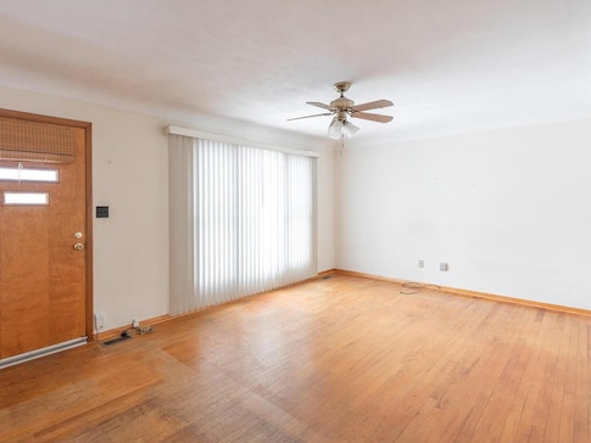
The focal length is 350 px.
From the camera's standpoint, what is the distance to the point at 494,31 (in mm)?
2331

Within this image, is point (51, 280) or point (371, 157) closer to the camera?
point (51, 280)

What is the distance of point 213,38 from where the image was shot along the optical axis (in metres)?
2.26

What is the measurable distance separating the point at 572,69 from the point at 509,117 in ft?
5.29

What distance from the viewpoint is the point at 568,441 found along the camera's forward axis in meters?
2.15

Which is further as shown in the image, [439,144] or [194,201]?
[439,144]

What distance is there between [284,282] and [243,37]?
391 cm

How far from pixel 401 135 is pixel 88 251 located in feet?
15.3

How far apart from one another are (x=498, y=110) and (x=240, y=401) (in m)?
4.19

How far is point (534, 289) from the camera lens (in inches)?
191

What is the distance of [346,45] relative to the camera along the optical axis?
2.45m

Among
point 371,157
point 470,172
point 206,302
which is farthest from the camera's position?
point 371,157

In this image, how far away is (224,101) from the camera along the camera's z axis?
364 centimetres

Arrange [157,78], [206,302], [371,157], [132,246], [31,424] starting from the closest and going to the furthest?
[31,424], [157,78], [132,246], [206,302], [371,157]

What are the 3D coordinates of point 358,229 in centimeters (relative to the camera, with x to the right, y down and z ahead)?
(110, 14, 642)

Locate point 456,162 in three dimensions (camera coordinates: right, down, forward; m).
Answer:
(2.31, -0.86, 5.37)

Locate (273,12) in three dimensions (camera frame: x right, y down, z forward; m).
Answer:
(-0.13, -1.19, 1.98)

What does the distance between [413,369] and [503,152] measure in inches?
136

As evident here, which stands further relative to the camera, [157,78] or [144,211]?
[144,211]

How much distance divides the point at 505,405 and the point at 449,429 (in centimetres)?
55

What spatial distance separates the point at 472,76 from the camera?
10.3ft

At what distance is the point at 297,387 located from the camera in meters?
2.59

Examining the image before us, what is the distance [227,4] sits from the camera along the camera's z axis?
188cm
